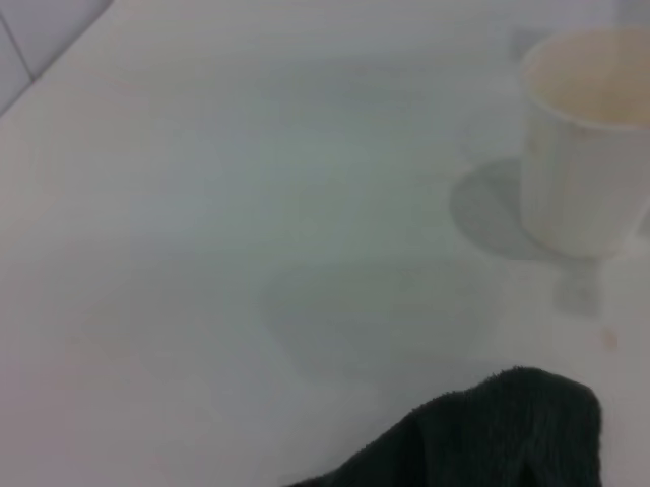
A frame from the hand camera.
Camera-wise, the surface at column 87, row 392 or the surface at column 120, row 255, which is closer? surface at column 87, row 392
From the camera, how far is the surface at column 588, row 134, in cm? 22.6
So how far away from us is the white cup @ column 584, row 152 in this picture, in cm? 23.4
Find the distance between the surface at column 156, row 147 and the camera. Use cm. 38.4
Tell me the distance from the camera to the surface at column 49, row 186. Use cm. 36.7
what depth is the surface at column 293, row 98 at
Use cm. 40.4
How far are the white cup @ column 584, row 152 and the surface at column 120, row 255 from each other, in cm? 22.4
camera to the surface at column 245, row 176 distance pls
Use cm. 35.6
